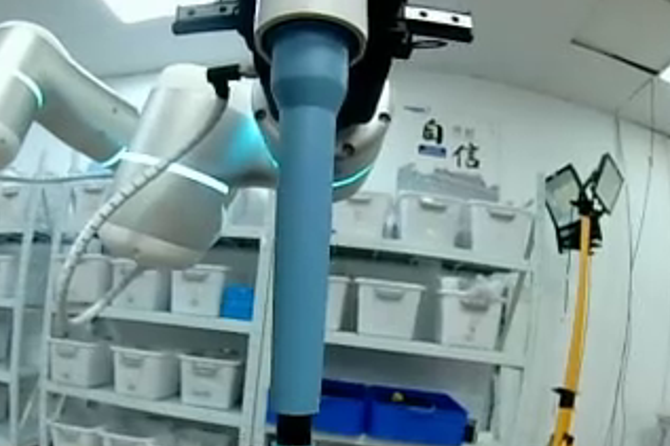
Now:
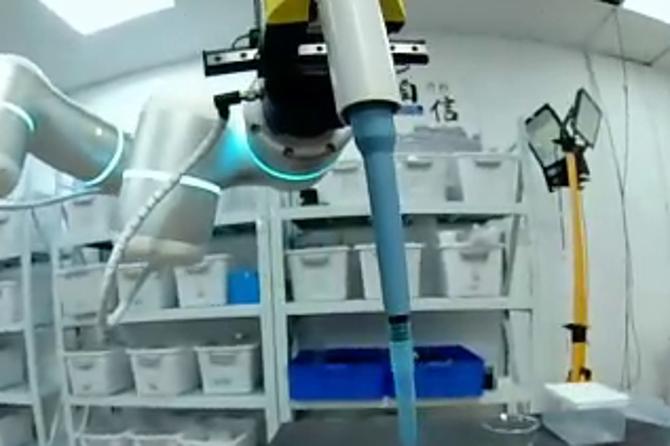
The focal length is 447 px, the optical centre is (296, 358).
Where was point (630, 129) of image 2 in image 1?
[649, 201]
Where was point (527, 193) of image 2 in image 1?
[536, 251]
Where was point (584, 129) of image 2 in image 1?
[603, 195]
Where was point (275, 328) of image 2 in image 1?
[262, 348]
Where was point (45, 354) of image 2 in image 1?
[31, 334]
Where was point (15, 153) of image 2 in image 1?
[18, 124]
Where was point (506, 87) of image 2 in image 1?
[532, 142]
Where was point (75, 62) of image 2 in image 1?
[110, 47]
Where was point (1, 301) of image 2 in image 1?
out of view
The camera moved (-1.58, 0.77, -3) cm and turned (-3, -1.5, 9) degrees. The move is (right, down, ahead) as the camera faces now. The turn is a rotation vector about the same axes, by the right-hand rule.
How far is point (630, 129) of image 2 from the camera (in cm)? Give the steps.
Same point in image 1: (649, 201)
Lens distortion: too large to triangulate
Depth by eye ≈ 195.8 cm
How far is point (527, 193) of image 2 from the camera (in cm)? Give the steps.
Same point in image 1: (536, 251)
Lens distortion: too large to triangulate
Depth by eye ≈ 172.7 cm
